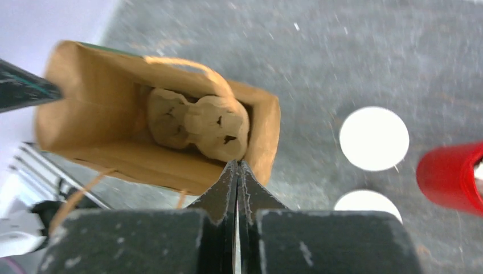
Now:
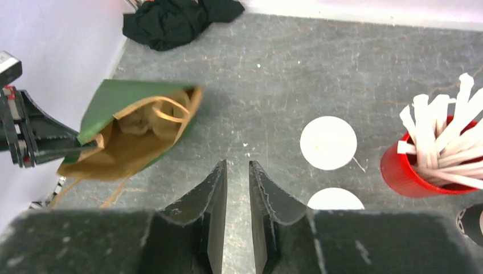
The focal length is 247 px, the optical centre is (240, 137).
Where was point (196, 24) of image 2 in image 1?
out of view
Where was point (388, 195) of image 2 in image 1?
[417, 200]
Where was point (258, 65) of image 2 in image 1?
[296, 26]
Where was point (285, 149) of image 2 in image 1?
[313, 131]
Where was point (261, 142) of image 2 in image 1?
[286, 119]
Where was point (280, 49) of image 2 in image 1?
[326, 10]
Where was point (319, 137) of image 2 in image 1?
[366, 131]
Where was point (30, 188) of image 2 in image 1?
[19, 126]
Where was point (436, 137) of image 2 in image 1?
out of view
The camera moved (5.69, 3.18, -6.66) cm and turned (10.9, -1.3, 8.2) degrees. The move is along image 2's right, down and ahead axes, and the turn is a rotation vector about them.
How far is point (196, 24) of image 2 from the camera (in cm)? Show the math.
Match in image 1: out of view, so can't triangulate
Depth ≈ 66.1 cm
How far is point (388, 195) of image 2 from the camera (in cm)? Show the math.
Match in image 1: (417, 200)
Lens distortion: small
Corrected for the turn = (417, 200) rotated by (-10.9, 1.3, -8.2) degrees = (448, 225)
Shift in x = 448 - 388 = 60 px
Pixels from centre = 448 - 240 = 208 px
Depth = (focal length × move right - pixels from centre × move ahead) / shift = (247 × 5.69 - 208 × (-6.66)) / 60 = (1405.43 - (-1385.28)) / 60 = 2790.71 / 60 = 46.5 cm
